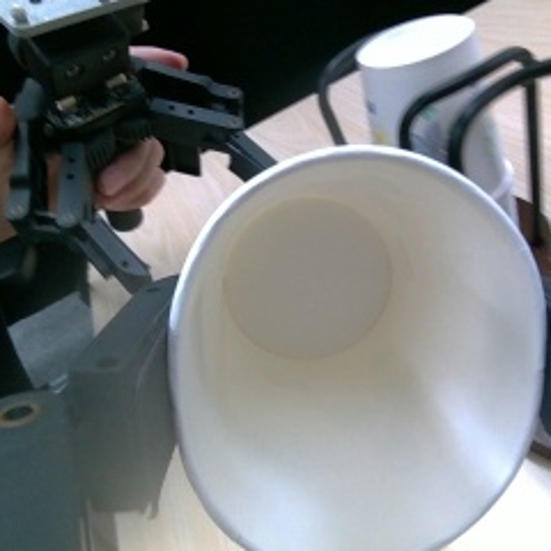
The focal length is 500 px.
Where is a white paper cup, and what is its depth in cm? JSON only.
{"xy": [357, 320], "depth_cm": 15.4}
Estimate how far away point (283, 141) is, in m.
0.52
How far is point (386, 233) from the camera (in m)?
0.14
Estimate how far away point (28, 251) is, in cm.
42.1
